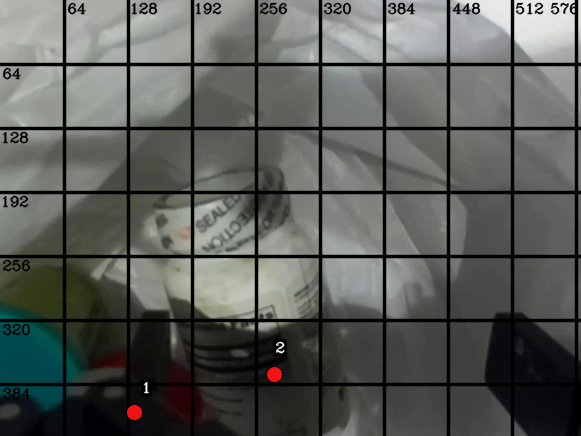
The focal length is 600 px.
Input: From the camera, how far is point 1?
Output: Its depth is about 104 mm.
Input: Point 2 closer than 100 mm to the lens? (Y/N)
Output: N
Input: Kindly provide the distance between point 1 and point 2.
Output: About 67 mm, straight-line.
